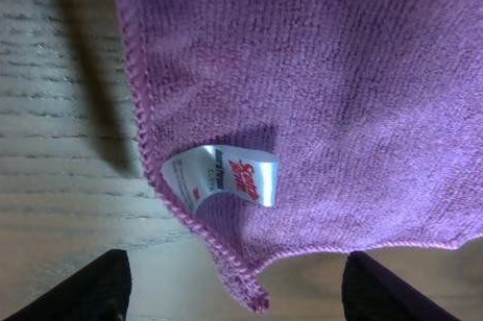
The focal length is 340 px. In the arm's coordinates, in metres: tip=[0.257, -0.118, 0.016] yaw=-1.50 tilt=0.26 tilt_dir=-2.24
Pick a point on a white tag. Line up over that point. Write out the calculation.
White tag: pixel (213, 169)
Going straight down, the gripper lands at: (217, 206)
Offset right in the image ≈ -0.001 m
Offset up in the image ≈ 0.015 m
Image right, in the arm's axes = (cos(yaw), sin(yaw)) = (cos(-1.50), sin(-1.50)) = (0.071, -0.997)
Image up, in the arm's axes = (-sin(yaw), cos(yaw)) = (0.997, 0.071)
Move = offset right × image right + offset up × image up = -0.001 × (0.071, -0.997) + 0.015 × (0.997, 0.071) = (0.015, 0.002) m
New position = tip + move = (0.257, -0.118) + (0.015, 0.002) = (0.272, -0.116) m
Length of the move = √(0.015² + 0.002²) = 0.015 m
Lined up before moving (within 0.02 m)? 0.015 < 0.02, so yes
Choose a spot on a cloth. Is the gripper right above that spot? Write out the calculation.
Cloth: pixel (368, 68)
Going straight down, the gripper lands at: (217, 206)
Offset right in the image ≈ 0.042 m
Offset up in the image ≈ 0.046 m
Image right, in the arm's axes = (cos(yaw), sin(yaw)) = (cos(-1.50), sin(-1.50)) = (0.071, -0.997)
Image up, in the arm's axes = (-sin(yaw), cos(yaw)) = (0.997, 0.071)
Move = offset right × image right + offset up × image up = 0.042 × (0.071, -0.997) + 0.046 × (0.997, 0.071) = (0.049, -0.039) m
New position = tip + move = (0.257, -0.118) + (0.049, -0.039) = (0.306, -0.157) m
Length of the move = √(0.049² + (-0.039)²) = 0.063 m
Lined up (within 0.02 m)? 0.063 ≥ 0.02, so no
